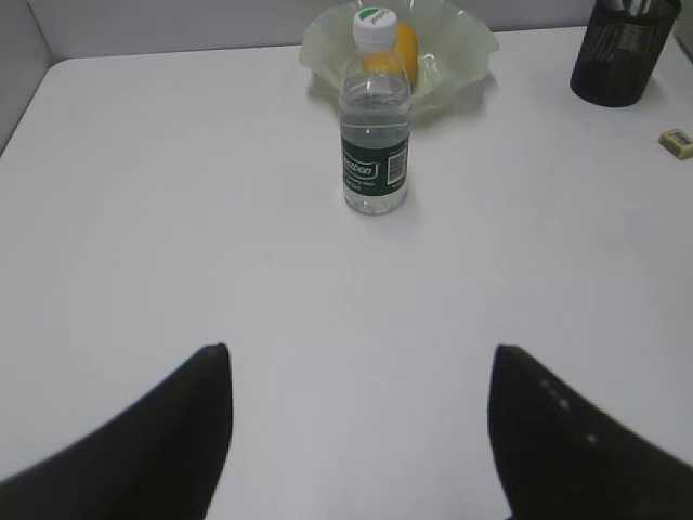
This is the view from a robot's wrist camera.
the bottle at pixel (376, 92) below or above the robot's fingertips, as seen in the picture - Above
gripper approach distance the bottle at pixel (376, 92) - 32 cm
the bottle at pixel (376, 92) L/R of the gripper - Right
